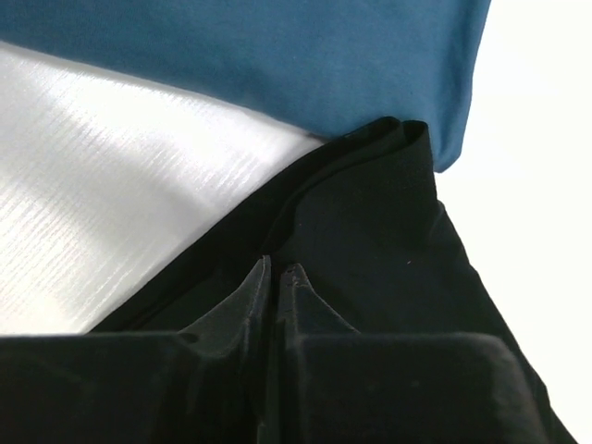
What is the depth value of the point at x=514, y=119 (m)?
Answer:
0.249
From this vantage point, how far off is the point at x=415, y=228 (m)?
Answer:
0.209
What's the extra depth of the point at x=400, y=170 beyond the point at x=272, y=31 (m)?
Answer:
0.038
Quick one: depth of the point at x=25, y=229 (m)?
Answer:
0.148
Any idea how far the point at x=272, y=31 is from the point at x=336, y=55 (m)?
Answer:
0.031
